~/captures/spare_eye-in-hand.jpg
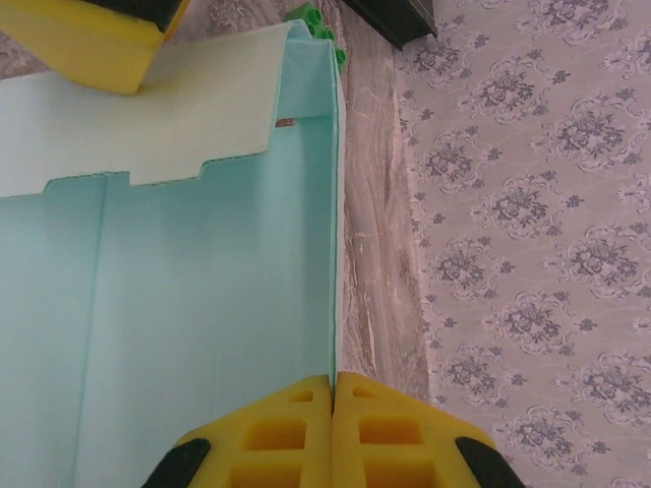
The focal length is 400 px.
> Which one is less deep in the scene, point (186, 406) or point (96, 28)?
point (96, 28)
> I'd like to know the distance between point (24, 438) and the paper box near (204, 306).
about 72 mm
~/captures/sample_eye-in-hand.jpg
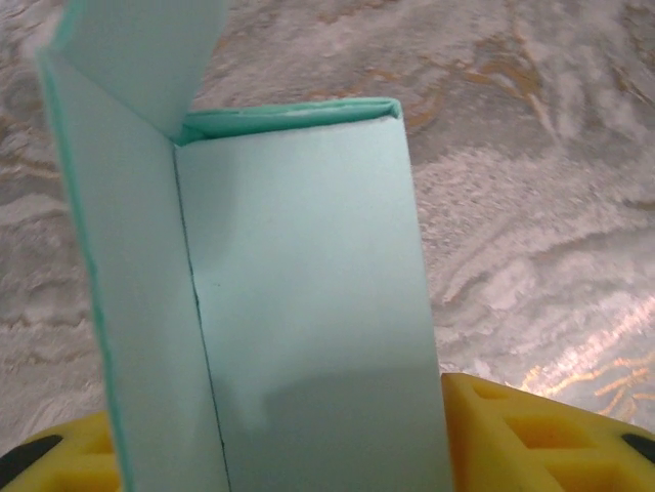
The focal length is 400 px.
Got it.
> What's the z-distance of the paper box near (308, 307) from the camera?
about 70 mm
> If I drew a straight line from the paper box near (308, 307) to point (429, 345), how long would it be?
about 23 mm
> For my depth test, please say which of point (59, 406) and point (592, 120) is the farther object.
point (59, 406)
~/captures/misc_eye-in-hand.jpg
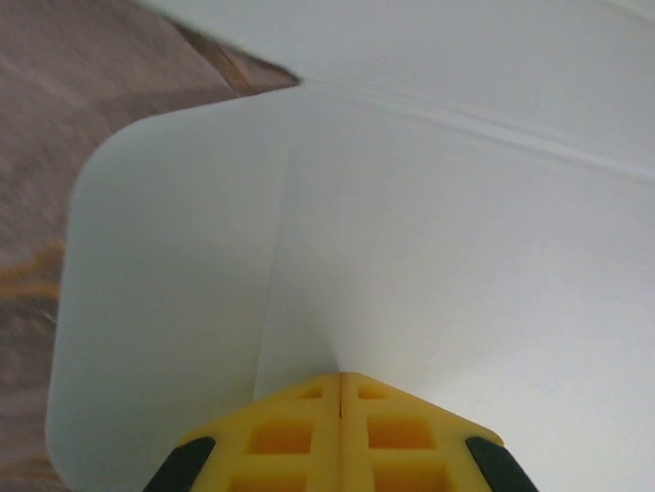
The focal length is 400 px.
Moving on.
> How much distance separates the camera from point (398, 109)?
about 91 mm
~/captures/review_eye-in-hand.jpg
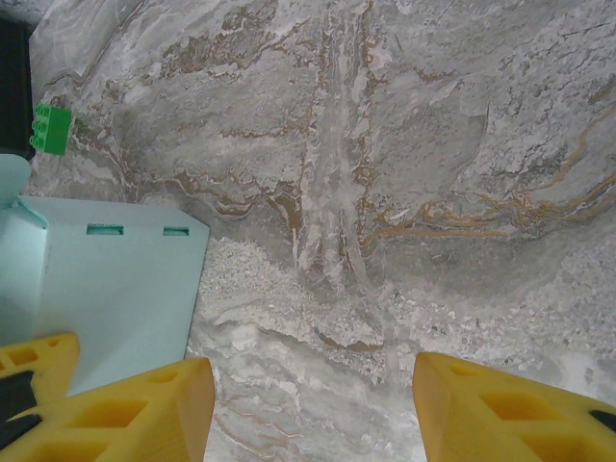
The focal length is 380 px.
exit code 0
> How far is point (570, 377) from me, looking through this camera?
about 138 mm
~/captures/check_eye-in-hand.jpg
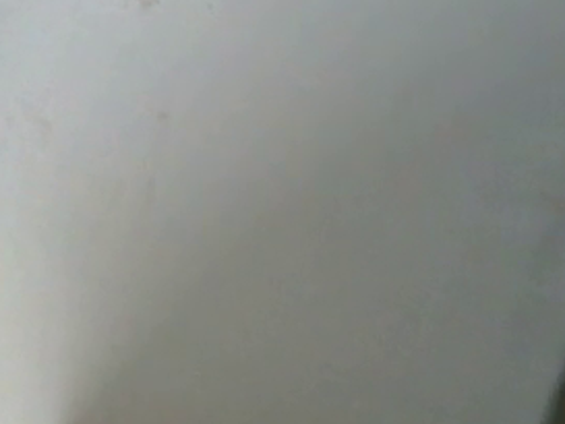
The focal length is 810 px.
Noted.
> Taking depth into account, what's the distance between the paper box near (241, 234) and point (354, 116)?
about 17 mm
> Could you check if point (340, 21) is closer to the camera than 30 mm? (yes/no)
no
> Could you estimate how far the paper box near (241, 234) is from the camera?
about 79 mm
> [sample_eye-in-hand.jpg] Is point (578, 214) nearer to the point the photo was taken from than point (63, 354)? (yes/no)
yes
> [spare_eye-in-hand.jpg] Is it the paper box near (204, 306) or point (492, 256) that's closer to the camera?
the paper box near (204, 306)
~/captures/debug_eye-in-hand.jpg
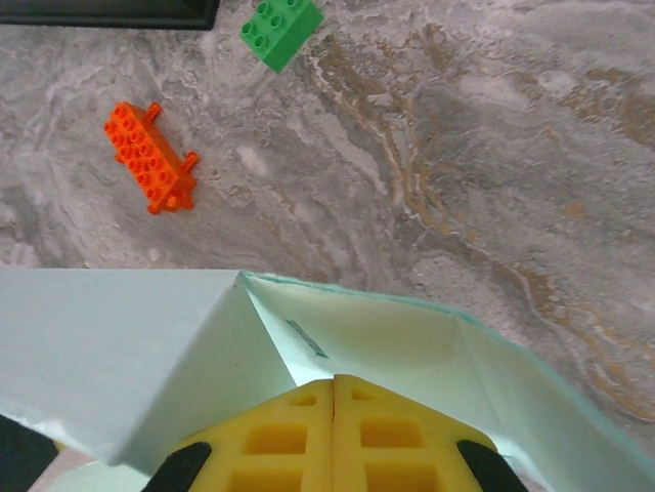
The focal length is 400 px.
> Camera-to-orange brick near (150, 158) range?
about 294 mm
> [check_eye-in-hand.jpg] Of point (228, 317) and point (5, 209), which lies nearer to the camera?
point (228, 317)
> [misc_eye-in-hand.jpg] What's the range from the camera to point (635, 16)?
about 107 mm
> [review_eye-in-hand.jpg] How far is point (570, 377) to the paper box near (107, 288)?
about 216 mm
